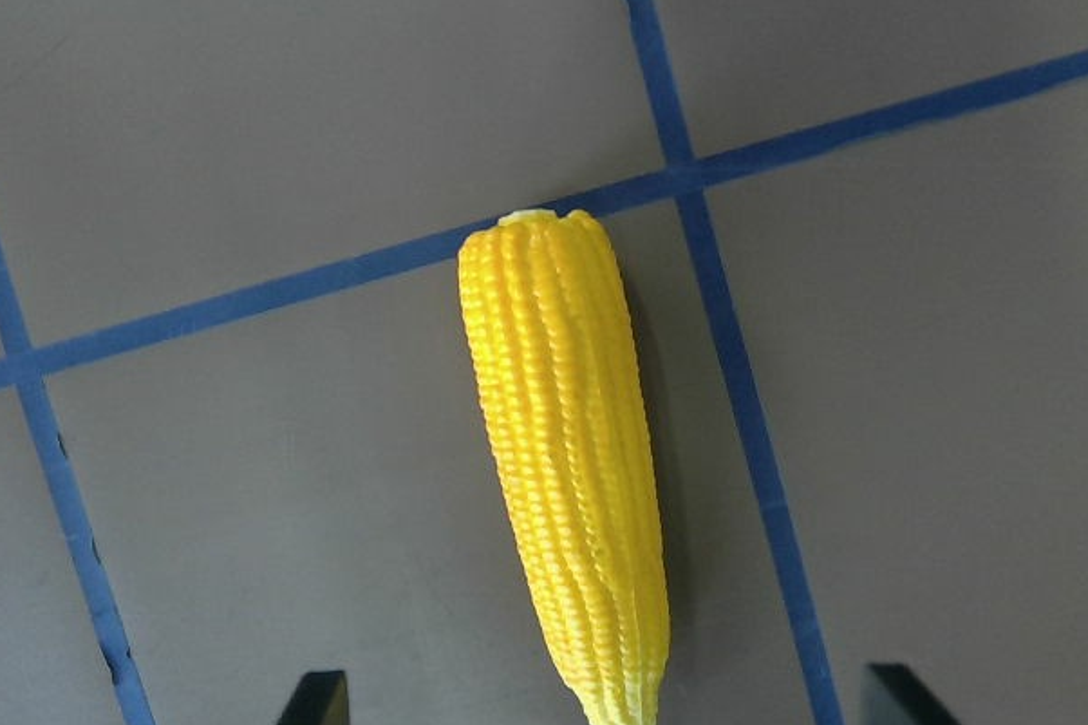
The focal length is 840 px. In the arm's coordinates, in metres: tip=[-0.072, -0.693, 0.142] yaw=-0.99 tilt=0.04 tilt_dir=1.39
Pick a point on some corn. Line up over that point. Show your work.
Corn: pixel (573, 474)
Where the gripper would land: (582, 554)
Error right in the picture ≈ -0.002 m
Error up in the picture ≈ 0.024 m
Picture right, in the arm's axes = (cos(yaw), sin(yaw)) = (cos(-0.99), sin(-0.99)) = (0.549, -0.836)
Picture up, in the arm's axes = (-sin(yaw), cos(yaw)) = (0.836, 0.549)
Move = error right × picture right + error up × picture up = -0.002 × (0.549, -0.836) + 0.024 × (0.836, 0.549) = (0.019, 0.015) m
Goal = tip + move = (-0.072, -0.693) + (0.019, 0.015) = (-0.053, -0.678) m
Distance to move = √(0.019² + 0.015²) = 0.024 m
Lined up already (within 0.02 m)? 0.024 ≥ 0.02, so no
